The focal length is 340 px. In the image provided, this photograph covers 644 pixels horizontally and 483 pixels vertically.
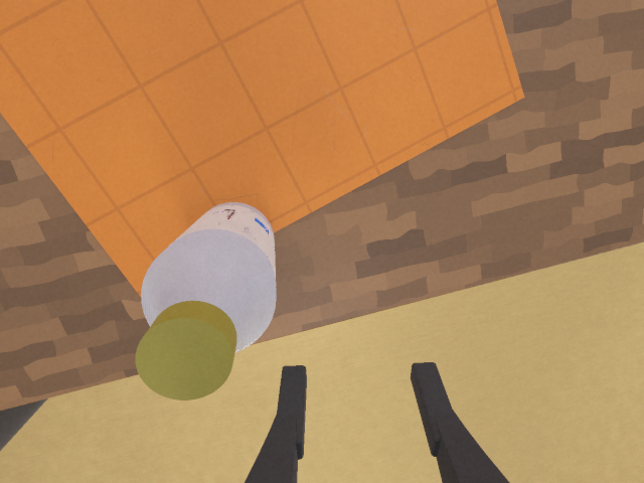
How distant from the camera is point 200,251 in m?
0.141

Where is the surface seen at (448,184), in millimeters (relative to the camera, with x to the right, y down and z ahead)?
(101, -46, 272)

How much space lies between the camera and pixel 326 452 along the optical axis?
3.796 feet

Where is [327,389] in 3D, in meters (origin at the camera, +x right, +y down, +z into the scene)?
(0.018, 0.478, 1.095)

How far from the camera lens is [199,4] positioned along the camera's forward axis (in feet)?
0.712

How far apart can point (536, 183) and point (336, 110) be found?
17.9 cm

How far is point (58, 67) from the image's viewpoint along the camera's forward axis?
0.215 meters

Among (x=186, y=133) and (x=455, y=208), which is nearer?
(x=186, y=133)

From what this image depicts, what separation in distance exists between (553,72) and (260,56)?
0.223 m

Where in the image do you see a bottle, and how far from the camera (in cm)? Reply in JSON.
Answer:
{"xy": [206, 289], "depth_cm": 12.7}

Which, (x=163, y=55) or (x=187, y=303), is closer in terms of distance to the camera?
(x=187, y=303)

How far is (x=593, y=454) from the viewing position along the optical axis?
4.415 feet

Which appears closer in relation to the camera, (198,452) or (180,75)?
(180,75)

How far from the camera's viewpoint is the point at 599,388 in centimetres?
126.3

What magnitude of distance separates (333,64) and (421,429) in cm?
127.7

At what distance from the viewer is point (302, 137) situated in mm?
246

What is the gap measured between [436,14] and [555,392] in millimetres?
1448

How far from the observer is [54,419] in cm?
98.8
